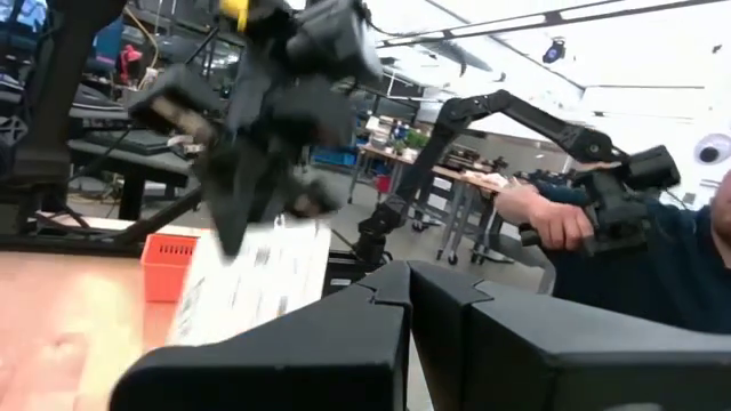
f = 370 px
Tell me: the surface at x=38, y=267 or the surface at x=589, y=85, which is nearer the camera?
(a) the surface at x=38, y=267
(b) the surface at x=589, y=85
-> (a) the surface at x=38, y=267
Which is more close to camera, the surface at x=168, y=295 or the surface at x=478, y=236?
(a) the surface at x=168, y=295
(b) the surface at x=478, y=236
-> (a) the surface at x=168, y=295
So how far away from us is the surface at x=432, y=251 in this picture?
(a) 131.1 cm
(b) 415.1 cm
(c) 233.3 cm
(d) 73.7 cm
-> (b) 415.1 cm
